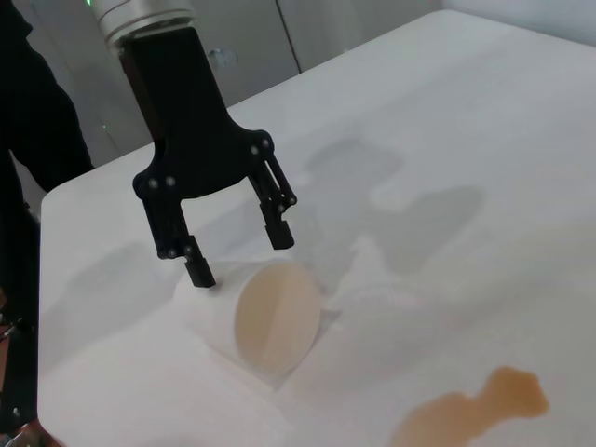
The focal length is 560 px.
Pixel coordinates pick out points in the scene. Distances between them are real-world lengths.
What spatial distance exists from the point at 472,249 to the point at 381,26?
0.850m

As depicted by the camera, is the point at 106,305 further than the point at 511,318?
Yes

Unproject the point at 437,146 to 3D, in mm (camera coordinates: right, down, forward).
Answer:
(125, -74, 532)

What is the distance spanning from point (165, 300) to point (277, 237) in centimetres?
14.7

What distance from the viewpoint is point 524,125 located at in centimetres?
51.8

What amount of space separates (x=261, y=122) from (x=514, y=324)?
43.2 cm

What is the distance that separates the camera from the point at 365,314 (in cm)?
38.9

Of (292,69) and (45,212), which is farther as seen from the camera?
(292,69)

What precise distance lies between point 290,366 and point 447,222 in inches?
6.88

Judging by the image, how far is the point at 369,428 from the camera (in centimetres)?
31.9

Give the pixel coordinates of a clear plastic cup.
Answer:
(274, 317)

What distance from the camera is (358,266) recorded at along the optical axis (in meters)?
0.430

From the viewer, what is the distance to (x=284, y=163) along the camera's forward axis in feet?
1.945

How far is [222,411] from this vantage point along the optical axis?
35.9 centimetres

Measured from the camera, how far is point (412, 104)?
61.3 cm

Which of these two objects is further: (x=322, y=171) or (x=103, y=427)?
(x=322, y=171)

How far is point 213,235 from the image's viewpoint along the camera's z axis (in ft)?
1.716

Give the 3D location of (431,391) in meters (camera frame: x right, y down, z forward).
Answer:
(0.073, 0.096, 0.326)
